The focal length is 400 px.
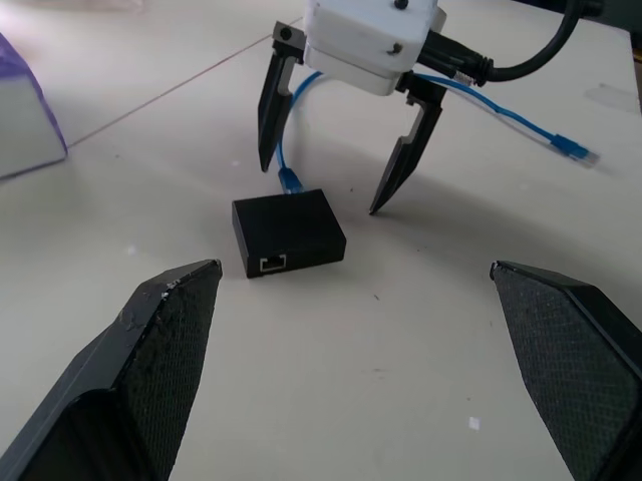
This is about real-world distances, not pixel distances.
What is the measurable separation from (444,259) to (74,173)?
0.732 ft

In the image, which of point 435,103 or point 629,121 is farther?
point 629,121

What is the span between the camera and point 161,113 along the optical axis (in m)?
0.282

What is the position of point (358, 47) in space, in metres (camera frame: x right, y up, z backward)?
(0.014, 0.072, -0.144)

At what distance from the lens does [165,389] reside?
0.224 feet

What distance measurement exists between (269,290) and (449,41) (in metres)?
0.140

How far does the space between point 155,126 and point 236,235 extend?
0.118 meters

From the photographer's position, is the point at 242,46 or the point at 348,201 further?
the point at 242,46

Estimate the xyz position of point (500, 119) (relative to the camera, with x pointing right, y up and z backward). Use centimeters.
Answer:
(15.2, 10.6, -33.4)

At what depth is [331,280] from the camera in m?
0.204

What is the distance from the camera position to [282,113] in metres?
0.225

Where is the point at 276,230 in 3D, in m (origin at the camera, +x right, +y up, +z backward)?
(-0.024, 0.007, -0.208)

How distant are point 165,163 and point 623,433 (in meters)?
0.250

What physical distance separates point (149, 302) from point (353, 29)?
0.389ft

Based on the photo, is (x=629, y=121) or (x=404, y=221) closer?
(x=404, y=221)

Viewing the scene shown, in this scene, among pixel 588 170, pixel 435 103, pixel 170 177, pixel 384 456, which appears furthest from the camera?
pixel 588 170

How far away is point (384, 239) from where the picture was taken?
226 millimetres

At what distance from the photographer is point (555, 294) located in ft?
0.247

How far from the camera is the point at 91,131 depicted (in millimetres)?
261

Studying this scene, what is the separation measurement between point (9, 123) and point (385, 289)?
0.220m

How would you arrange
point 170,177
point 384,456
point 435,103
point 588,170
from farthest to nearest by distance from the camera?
point 588,170 → point 170,177 → point 435,103 → point 384,456

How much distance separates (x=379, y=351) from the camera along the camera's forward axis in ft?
0.590

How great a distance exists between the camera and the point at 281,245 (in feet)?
0.663
